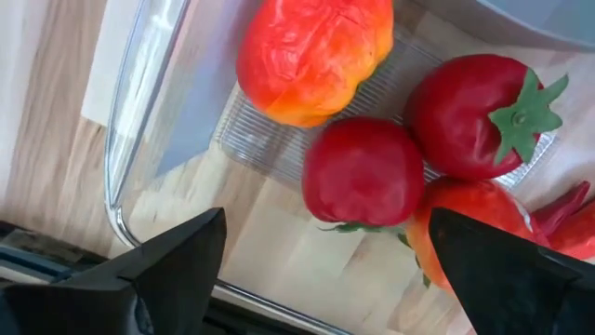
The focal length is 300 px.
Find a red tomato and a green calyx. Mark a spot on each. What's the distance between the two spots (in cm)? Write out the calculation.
Red tomato: pixel (363, 180), depth: about 14.4 cm
Green calyx: pixel (525, 119), depth: about 13.5 cm
Gap across the image: about 7.7 cm
Depth gap = 14.4 - 13.5 = 0.9 cm
Distance = sqrt(gap across the image^2 + depth gap^2) = sqrt(7.7^2 + 0.9^2) = 7.8 cm
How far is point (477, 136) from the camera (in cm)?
13.8
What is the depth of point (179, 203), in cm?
22.3
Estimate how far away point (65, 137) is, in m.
0.205
